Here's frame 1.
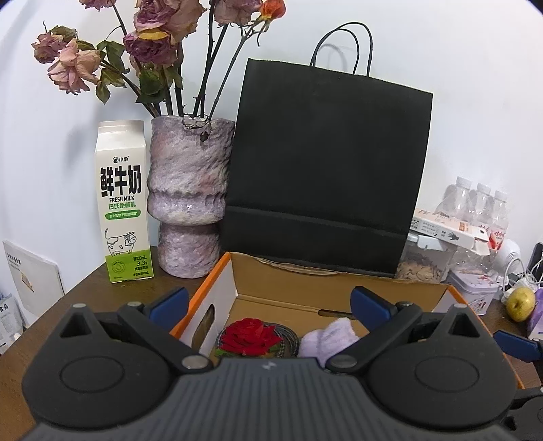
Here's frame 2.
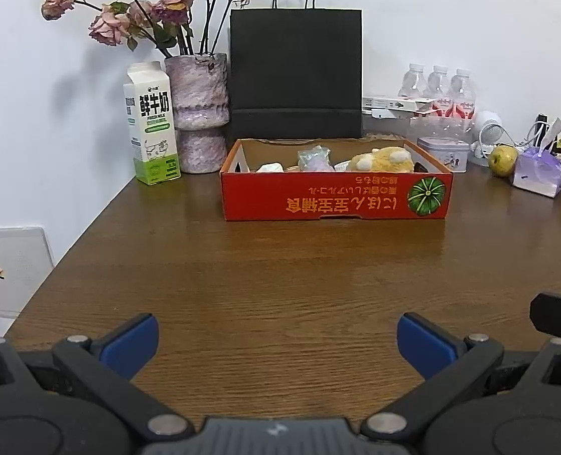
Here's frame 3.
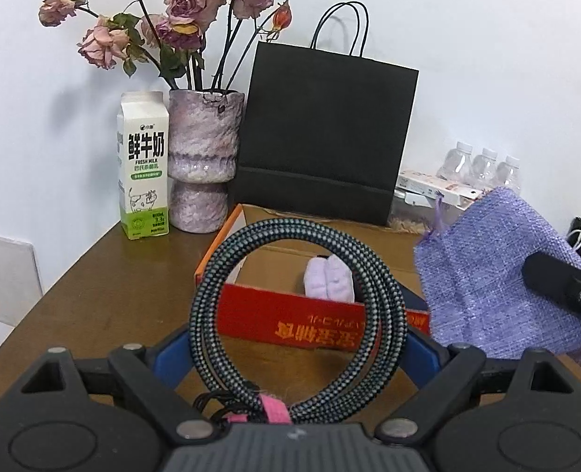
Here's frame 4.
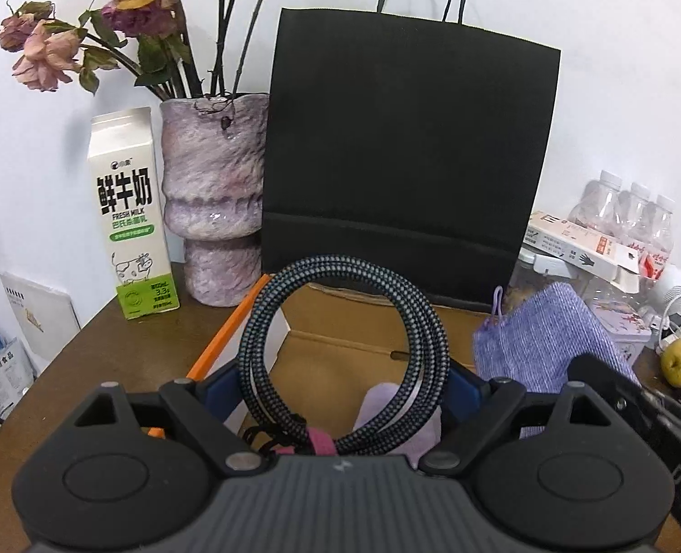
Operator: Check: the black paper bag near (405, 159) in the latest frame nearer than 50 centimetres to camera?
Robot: yes
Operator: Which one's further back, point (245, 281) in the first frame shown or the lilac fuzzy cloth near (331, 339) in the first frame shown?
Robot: point (245, 281) in the first frame shown
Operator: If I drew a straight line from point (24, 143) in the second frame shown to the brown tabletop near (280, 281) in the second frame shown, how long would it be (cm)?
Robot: 83.1 centimetres
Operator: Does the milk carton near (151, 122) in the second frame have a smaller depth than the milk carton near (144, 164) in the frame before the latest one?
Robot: no
